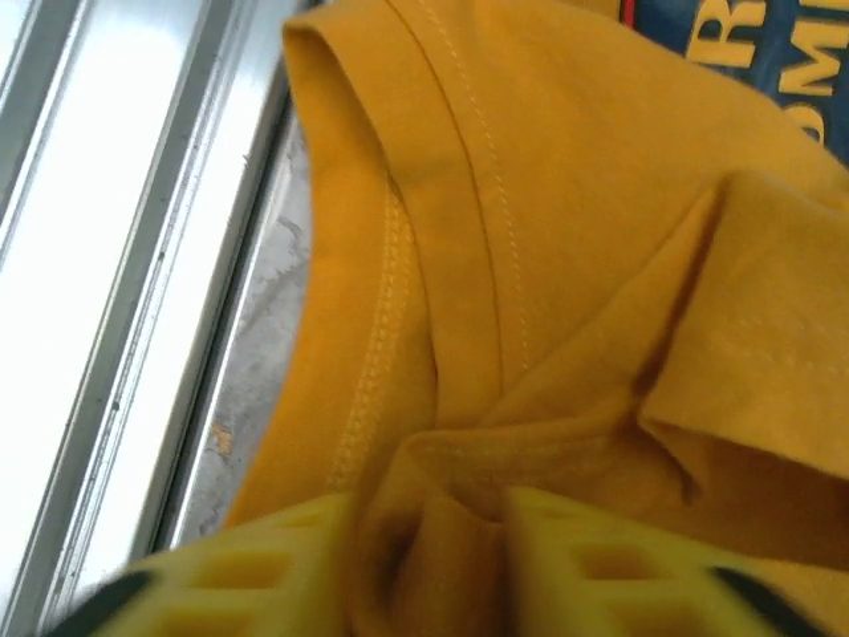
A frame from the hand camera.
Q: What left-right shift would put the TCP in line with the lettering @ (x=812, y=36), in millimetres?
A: right by 107 millimetres
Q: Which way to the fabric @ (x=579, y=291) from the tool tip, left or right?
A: right
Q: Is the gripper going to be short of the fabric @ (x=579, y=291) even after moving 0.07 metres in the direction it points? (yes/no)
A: no
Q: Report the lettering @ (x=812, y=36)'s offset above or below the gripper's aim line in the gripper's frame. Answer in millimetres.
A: up by 82 millimetres
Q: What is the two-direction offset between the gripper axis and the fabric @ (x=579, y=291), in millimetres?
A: right by 31 millimetres and up by 31 millimetres
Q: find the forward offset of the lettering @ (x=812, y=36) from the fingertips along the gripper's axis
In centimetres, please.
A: 9 centimetres
